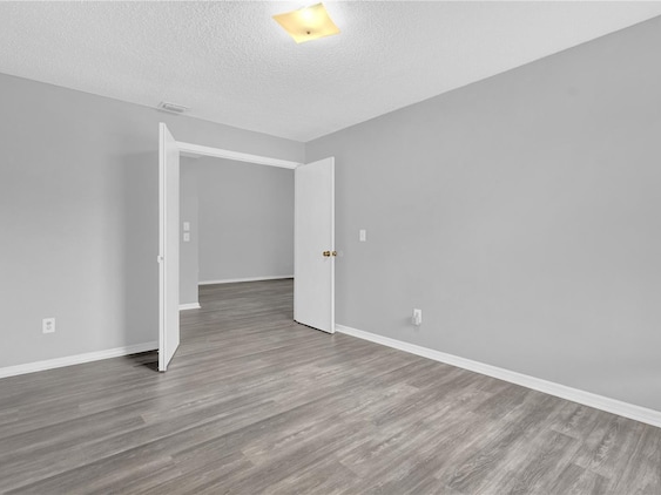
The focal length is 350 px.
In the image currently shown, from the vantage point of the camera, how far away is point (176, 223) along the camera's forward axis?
3.42 m

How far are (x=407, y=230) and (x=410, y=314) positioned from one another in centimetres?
85

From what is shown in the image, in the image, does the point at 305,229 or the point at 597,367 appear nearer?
the point at 597,367

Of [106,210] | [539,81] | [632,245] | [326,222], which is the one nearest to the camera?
[632,245]

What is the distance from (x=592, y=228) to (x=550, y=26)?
1312 millimetres

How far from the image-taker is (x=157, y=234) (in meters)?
3.62

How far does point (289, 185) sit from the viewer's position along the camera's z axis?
935 centimetres

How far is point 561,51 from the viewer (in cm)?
238

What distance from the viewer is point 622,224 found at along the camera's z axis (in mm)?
2137

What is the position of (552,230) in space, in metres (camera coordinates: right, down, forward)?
(1.61, -0.12, 2.46)

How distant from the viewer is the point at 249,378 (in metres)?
2.83

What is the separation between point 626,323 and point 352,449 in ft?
6.18

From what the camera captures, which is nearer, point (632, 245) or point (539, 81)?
point (632, 245)

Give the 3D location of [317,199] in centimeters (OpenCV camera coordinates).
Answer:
(-15, -58, 425)

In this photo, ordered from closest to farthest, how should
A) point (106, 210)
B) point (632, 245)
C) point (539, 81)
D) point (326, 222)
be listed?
1. point (632, 245)
2. point (539, 81)
3. point (106, 210)
4. point (326, 222)

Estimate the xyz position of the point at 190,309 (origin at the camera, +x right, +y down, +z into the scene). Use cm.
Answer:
(-214, 95, 547)

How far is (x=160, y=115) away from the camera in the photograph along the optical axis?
365 cm

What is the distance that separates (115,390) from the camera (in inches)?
104

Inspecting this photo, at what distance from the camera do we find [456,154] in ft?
9.98

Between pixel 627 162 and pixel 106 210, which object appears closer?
pixel 627 162

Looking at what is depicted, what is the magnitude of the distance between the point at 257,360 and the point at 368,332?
1.28 meters

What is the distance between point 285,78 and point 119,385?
2.75 metres

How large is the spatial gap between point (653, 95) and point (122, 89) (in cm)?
399
